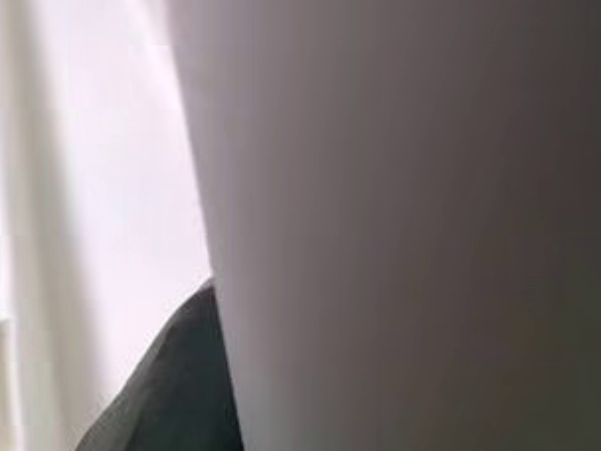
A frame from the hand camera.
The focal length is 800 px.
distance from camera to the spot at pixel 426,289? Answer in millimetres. About 53 mm.
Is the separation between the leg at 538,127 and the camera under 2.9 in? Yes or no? Yes.
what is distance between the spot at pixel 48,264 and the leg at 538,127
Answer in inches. About 6.1 in.
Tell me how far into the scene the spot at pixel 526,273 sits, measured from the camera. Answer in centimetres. About 5.0 cm.
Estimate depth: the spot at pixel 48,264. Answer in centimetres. About 18.3 cm.
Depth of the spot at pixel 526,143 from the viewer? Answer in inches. About 1.8 in.
